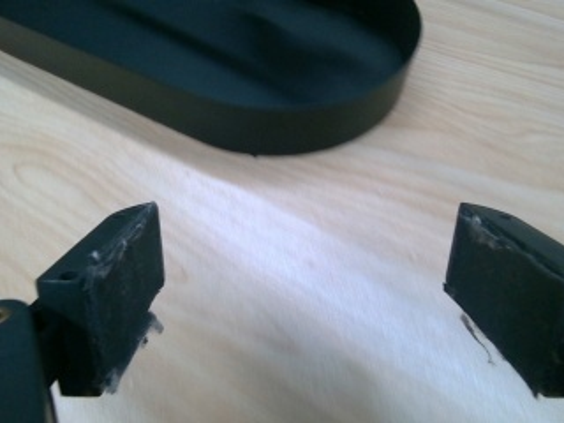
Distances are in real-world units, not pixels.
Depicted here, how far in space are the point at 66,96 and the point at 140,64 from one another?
4.4cm

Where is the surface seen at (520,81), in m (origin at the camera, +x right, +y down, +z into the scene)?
(0.139, -0.075, 0.224)

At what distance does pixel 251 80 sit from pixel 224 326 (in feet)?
0.46

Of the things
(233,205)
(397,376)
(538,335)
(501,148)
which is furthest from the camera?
(501,148)

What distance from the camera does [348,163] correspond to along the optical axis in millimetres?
184

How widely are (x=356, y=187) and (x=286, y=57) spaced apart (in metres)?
0.10

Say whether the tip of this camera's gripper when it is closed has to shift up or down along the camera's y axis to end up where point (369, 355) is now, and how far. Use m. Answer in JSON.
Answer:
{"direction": "down", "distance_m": 0.044}

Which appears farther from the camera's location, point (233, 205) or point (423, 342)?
point (233, 205)

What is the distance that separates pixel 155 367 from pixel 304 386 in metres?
0.05

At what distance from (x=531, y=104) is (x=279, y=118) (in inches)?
5.81

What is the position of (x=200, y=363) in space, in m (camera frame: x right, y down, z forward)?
(-0.028, 0.052, 0.130)

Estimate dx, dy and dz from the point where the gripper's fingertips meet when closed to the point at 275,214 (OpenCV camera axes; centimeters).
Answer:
(-0.9, -0.5, 5.3)

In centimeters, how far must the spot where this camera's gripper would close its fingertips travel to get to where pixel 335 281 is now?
4.4

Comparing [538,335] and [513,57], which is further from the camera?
[513,57]

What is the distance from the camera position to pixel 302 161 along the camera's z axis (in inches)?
7.24

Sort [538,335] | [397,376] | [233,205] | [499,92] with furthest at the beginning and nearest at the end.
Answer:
[499,92] → [233,205] → [397,376] → [538,335]

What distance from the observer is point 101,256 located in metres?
0.07

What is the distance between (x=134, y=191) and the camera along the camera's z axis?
17.0cm

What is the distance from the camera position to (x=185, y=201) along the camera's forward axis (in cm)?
16.8

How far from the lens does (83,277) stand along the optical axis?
6.4cm

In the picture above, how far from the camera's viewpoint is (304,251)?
0.16m

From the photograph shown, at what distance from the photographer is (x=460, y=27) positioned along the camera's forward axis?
255 millimetres

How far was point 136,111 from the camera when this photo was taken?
19.7cm

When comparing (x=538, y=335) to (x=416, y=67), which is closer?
(x=538, y=335)

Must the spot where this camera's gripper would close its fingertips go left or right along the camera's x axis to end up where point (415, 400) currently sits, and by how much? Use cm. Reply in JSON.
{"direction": "right", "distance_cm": 3.7}

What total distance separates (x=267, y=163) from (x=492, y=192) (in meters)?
0.10

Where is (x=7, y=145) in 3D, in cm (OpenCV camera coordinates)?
(-13.5, -3.2, 18.4)
